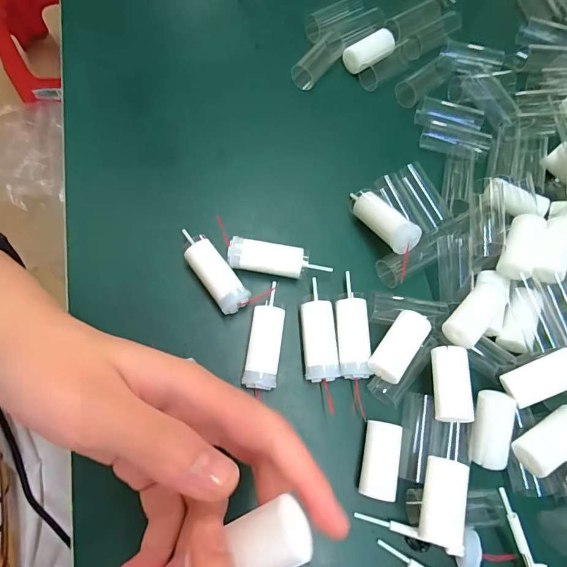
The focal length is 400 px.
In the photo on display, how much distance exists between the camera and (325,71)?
1.074ft

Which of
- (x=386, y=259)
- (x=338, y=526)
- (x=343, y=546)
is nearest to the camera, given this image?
(x=338, y=526)

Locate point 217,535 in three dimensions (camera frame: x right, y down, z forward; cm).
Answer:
(-2.1, 8.0, 12.6)

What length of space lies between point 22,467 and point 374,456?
31.2 centimetres

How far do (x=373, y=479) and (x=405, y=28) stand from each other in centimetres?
36.1

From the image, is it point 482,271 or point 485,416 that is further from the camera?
point 482,271

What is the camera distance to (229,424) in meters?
0.151

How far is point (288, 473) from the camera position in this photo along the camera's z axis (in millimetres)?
149

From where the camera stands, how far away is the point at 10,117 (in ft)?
3.494

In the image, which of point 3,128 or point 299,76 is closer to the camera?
point 299,76

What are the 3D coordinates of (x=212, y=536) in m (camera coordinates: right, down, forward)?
(-0.022, 0.080, 0.125)

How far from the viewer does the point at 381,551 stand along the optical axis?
0.222m

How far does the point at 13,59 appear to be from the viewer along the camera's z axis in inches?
39.79

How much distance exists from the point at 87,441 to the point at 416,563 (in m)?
0.192

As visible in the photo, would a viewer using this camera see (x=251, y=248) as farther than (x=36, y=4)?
No

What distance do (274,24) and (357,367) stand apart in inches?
12.85

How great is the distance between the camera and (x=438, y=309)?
25.8 cm

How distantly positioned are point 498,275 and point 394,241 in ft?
0.253

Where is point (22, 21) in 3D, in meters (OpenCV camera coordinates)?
(-0.756, -0.760, 1.146)

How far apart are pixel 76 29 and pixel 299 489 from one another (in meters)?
0.399

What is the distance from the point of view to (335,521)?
14.4 centimetres

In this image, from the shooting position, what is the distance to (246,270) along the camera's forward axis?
0.264 m

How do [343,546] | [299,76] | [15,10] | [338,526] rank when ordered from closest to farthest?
[338,526]
[343,546]
[299,76]
[15,10]
